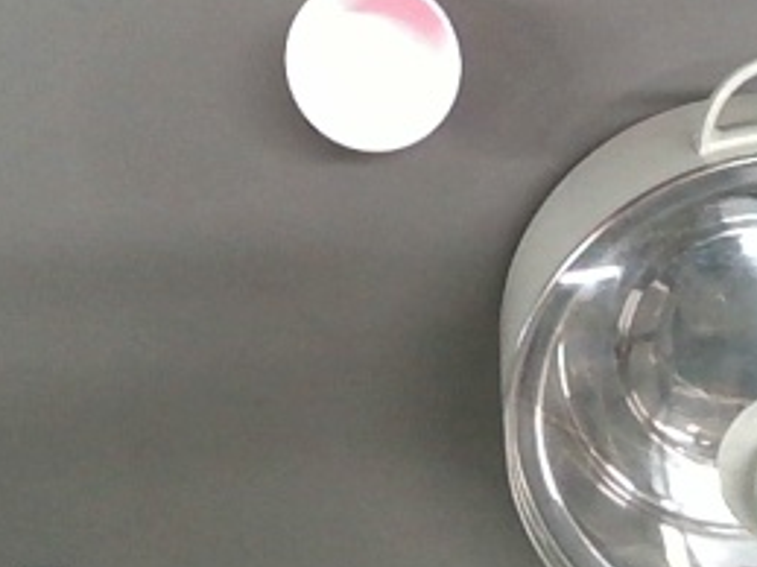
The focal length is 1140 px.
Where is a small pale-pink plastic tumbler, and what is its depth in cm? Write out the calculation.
Location: (369, 59)
Endpoints: (284, 64), (463, 64)
Size in the image = 463 - 284 = 179 px
True size ≈ 8.4 cm
Depth = focal length * true size / size in the image = 1140 * 8.4 / 179 = 53.5 cm
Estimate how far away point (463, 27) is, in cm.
55.9
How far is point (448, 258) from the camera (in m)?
0.589
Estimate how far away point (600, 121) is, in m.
0.567
